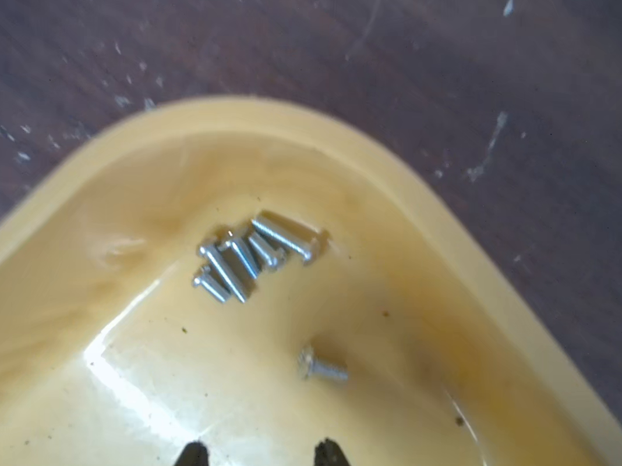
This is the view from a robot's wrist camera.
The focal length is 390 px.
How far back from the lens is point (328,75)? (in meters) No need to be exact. Point (328,75) sits about 0.13 m away.
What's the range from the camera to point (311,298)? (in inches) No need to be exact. I'd say 5 in.
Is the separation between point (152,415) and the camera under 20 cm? Yes
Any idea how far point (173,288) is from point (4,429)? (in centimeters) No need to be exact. I get 9 cm.
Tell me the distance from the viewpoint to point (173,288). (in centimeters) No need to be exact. It's roughly 13 cm from the lens.
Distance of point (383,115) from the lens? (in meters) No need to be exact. I'd estimate 0.13 m.
